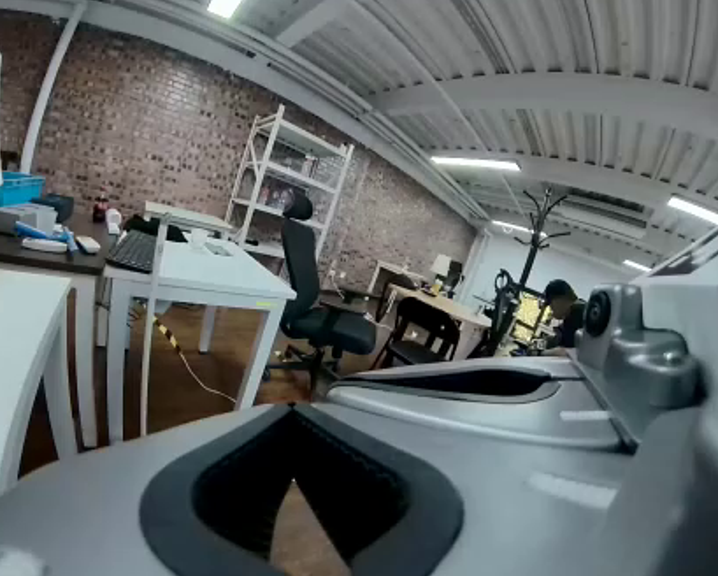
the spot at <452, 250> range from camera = 6.22 m
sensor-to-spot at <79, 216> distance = 0.73 m
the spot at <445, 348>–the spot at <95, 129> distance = 3.53 m
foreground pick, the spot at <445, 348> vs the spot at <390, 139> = The spot at <445, 348>
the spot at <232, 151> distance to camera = 2.47 m
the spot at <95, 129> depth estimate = 1.37 m
